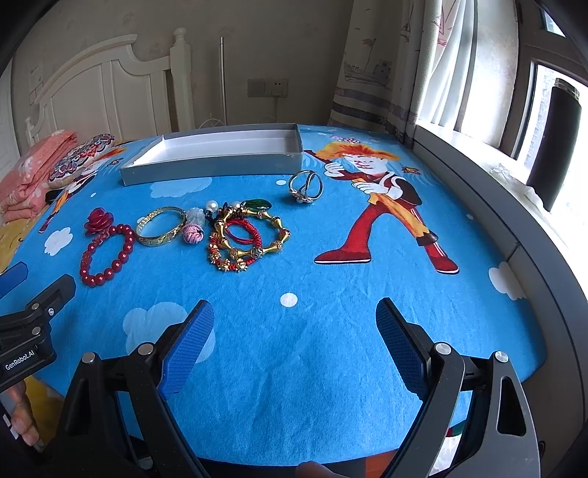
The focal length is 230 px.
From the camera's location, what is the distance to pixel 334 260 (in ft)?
0.64

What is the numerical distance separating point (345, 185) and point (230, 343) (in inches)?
9.30

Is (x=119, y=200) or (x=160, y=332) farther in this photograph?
(x=119, y=200)

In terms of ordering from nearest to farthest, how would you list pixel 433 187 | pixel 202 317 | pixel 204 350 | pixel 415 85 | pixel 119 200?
1. pixel 202 317
2. pixel 204 350
3. pixel 119 200
4. pixel 433 187
5. pixel 415 85

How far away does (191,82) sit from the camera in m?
0.76

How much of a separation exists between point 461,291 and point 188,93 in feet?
3.68

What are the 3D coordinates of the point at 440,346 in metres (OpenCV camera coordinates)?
(0.055, 0.039, 0.066)

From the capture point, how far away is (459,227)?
0.24 meters

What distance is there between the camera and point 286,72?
2.547ft

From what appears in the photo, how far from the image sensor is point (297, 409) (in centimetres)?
10.7

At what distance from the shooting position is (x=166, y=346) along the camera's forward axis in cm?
7.0

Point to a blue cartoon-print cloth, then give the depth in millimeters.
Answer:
[331, 368], 127 millimeters

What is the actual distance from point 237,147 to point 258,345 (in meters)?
0.35

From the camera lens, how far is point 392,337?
8.9 centimetres

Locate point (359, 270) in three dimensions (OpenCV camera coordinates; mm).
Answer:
(55, 24, 187)

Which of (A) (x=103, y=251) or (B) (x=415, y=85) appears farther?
(B) (x=415, y=85)

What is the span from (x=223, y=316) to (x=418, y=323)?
0.482ft

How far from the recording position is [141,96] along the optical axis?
28.29 inches

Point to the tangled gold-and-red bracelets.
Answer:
(250, 239)
